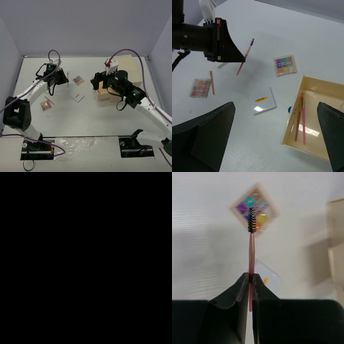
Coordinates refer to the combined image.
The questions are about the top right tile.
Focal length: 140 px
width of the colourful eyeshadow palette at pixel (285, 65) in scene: 71 mm
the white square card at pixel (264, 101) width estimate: 71 mm
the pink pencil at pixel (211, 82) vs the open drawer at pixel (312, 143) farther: The pink pencil
